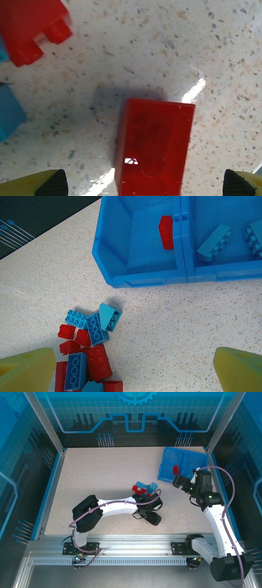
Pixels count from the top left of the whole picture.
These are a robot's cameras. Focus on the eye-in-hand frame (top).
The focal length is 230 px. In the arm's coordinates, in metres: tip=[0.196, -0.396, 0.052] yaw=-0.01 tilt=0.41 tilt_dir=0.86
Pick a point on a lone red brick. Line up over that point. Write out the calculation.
Lone red brick: pixel (154, 148)
Where the gripper would land: (135, 162)
Offset right in the picture ≈ 0.010 m
Offset up in the picture ≈ 0.006 m
Picture right, in the arm's axes = (cos(yaw), sin(yaw)) = (cos(-0.01), sin(-0.01)) = (1.000, -0.010)
Picture up, in the arm's axes = (-sin(yaw), cos(yaw)) = (0.010, 1.000)
Move = offset right · picture right + offset up · picture up = 0.010 · (1.000, -0.010) + 0.006 · (0.010, 1.000) = (0.010, 0.006) m
New position = tip + move = (0.196, -0.396) + (0.010, 0.006) = (0.206, -0.390) m
Distance to move = √(0.010² + 0.006²) = 0.012 m
Lined up before the move (within 0.02 m)? 0.012 < 0.02, so yes
